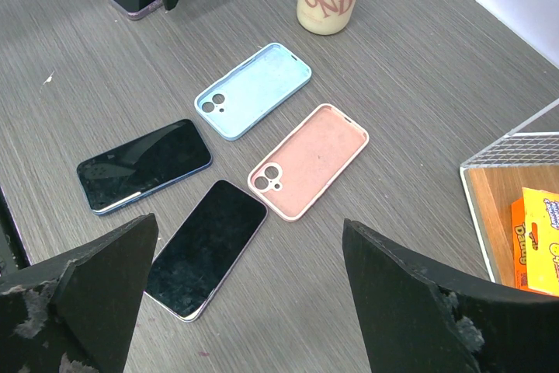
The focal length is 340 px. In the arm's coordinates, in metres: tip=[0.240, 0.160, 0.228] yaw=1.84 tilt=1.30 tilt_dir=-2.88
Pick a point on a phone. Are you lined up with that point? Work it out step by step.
Phone: at (193, 263)
Spot straight below the gripper: (244, 288)
Error right in the picture: about -0.053 m
Error up in the picture: about 0.023 m
Picture right, in the arm's axes = (cos(yaw), sin(yaw)) = (cos(1.84), sin(1.84)) = (-0.266, 0.964)
Picture up, in the arm's axes = (-sin(yaw), cos(yaw)) = (-0.964, -0.266)
Move = error right * picture right + error up * picture up = -0.053 * (-0.266, 0.964) + 0.023 * (-0.964, -0.266) = (-0.008, -0.057) m
New position = tip + move = (0.240, 0.160) + (-0.008, -0.057) = (0.232, 0.103) m
Distance to move = sqrt((-0.008)^2 + (-0.057)^2) = 0.058 m
Lined up (within 0.02 m)? 0.058 >= 0.02, so no
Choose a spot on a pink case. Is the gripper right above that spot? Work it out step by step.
Pink case: at (326, 141)
Spot straight below the gripper: (244, 288)
Error right in the picture: about 0.096 m
Error up in the picture: about 0.173 m
Picture right, in the arm's axes = (cos(yaw), sin(yaw)) = (cos(1.84), sin(1.84)) = (-0.266, 0.964)
Picture up, in the arm's axes = (-sin(yaw), cos(yaw)) = (-0.964, -0.266)
Move = error right * picture right + error up * picture up = 0.096 * (-0.266, 0.964) + 0.173 * (-0.964, -0.266) = (-0.192, 0.047) m
New position = tip + move = (0.240, 0.160) + (-0.192, 0.047) = (0.048, 0.207) m
Distance to move = sqrt((-0.192)^2 + 0.047^2) = 0.198 m
Lined up (within 0.02 m)? 0.198 >= 0.02, so no
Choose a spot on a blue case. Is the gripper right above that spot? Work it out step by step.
Blue case: at (255, 87)
Spot straight below the gripper: (244, 288)
Error right in the picture: about 0.010 m
Error up in the picture: about 0.250 m
Picture right, in the arm's axes = (cos(yaw), sin(yaw)) = (cos(1.84), sin(1.84)) = (-0.266, 0.964)
Picture up, in the arm's axes = (-sin(yaw), cos(yaw)) = (-0.964, -0.266)
Move = error right * picture right + error up * picture up = 0.010 * (-0.266, 0.964) + 0.250 * (-0.964, -0.266) = (-0.244, -0.057) m
New position = tip + move = (0.240, 0.160) + (-0.244, -0.057) = (-0.004, 0.103) m
Distance to move = sqrt((-0.244)^2 + (-0.057)^2) = 0.251 m
Lined up (within 0.02 m)? 0.251 >= 0.02, so no
